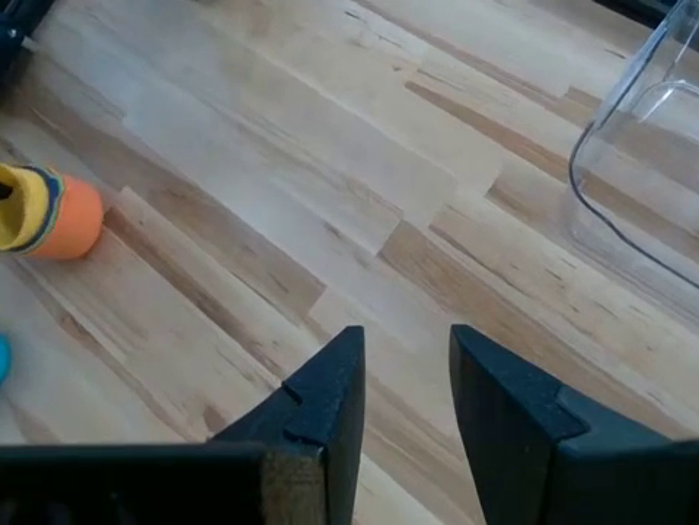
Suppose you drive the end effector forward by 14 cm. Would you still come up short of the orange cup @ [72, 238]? Yes
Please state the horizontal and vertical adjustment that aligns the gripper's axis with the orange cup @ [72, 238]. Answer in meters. Left: 0.283 m, down: 0.074 m
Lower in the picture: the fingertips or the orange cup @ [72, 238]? The fingertips
